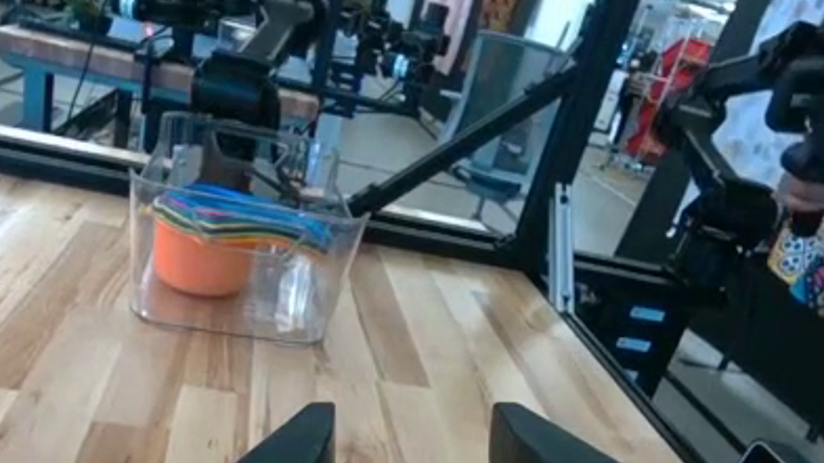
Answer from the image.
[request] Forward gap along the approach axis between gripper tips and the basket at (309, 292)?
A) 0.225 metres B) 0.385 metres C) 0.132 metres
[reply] B
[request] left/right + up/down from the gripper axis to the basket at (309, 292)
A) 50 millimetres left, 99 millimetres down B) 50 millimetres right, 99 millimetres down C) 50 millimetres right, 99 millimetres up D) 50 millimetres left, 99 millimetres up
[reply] A
